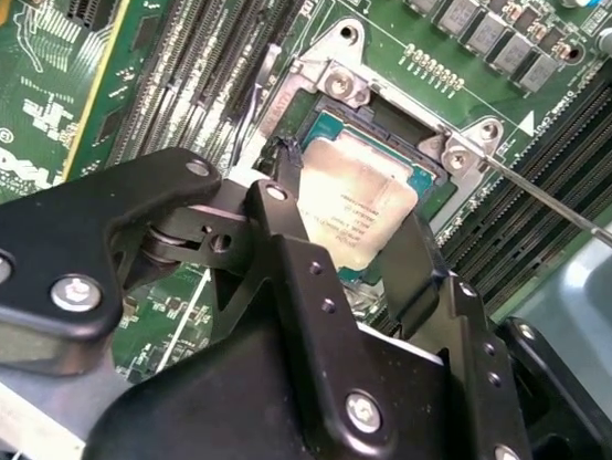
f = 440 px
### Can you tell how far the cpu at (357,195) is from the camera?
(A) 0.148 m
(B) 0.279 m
A

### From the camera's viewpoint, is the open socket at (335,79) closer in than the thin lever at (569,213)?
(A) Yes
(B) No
B

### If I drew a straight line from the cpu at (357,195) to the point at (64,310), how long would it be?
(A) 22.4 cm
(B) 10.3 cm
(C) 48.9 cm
B

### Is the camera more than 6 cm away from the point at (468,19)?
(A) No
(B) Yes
B

